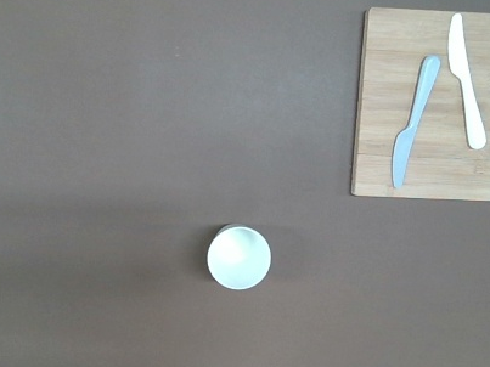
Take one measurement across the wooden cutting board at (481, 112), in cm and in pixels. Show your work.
Real span ≈ 24.2 cm
Edge pixels: (478, 200), (486, 14)
Span in pixels = √((486 − 478)² + (200 − 14)²) = 186 px
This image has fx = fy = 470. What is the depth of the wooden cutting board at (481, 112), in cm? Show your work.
Depth = focal length × real span ÷ span in pixels = 470 × 24.2 ÷ 186 = 61.2 cm
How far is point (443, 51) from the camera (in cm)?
60.6
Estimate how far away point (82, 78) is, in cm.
60.3
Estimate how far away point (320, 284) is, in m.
0.660
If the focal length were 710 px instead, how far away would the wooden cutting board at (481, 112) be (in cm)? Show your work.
Depth = focal length × real span ÷ span in pixels = 710 × 24.2 ÷ 186 = 92.4 cm
